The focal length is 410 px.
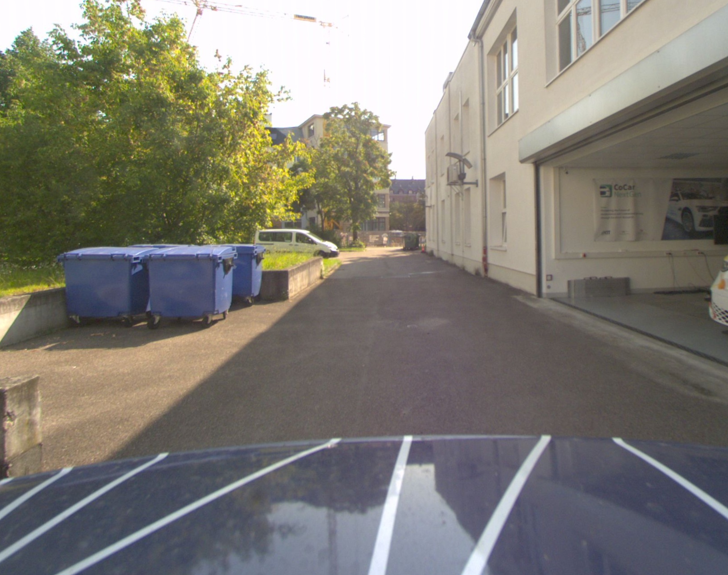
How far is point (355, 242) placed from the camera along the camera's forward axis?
41562 millimetres

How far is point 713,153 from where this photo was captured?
627 centimetres

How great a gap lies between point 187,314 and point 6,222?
7.01 m

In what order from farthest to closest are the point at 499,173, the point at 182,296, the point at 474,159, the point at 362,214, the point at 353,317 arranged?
the point at 362,214, the point at 474,159, the point at 499,173, the point at 353,317, the point at 182,296

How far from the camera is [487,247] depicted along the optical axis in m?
13.5

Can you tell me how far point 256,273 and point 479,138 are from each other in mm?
8775

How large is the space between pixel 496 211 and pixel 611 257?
4579 mm

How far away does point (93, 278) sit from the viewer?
7.17 metres

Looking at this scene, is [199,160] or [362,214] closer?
[199,160]

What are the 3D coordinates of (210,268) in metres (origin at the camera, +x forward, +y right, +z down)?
(7.00, -2.45, -0.35)

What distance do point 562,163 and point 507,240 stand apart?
12.1ft

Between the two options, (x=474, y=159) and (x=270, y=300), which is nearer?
(x=270, y=300)

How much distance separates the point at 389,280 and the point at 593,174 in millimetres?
8078

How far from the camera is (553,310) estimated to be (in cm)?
861

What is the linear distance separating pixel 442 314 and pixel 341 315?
2119 mm

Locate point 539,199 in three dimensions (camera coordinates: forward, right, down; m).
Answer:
(8.93, 4.13, -2.03)

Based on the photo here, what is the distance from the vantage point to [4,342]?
642 cm

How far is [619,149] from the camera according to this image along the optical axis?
20.1ft

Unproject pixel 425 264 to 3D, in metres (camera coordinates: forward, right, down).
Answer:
(20.48, 3.22, -1.20)

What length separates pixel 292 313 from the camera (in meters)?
9.06

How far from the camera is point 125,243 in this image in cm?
1075

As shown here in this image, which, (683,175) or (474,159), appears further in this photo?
(474,159)

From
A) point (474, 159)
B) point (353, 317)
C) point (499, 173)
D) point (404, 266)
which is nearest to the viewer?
point (353, 317)
